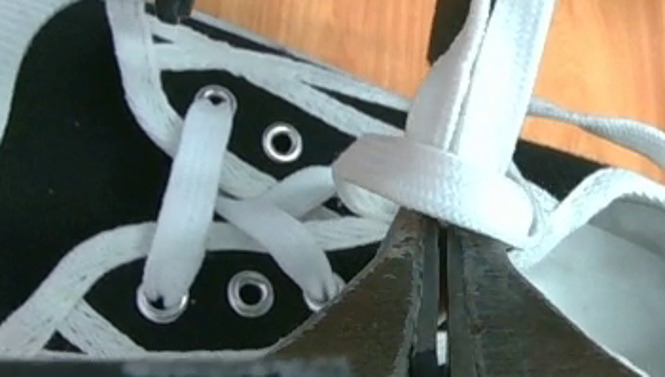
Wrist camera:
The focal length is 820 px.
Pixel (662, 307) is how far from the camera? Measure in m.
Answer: approx. 0.221 m
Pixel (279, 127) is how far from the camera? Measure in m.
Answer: approx. 0.178 m
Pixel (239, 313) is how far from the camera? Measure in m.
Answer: approx. 0.155 m
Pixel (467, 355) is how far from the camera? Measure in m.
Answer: approx. 0.081 m
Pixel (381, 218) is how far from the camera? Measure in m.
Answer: approx. 0.167 m
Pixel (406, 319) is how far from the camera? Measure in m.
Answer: approx. 0.092 m
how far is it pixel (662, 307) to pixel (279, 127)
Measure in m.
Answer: approx. 0.120 m
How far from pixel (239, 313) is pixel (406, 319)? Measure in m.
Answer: approx. 0.068 m
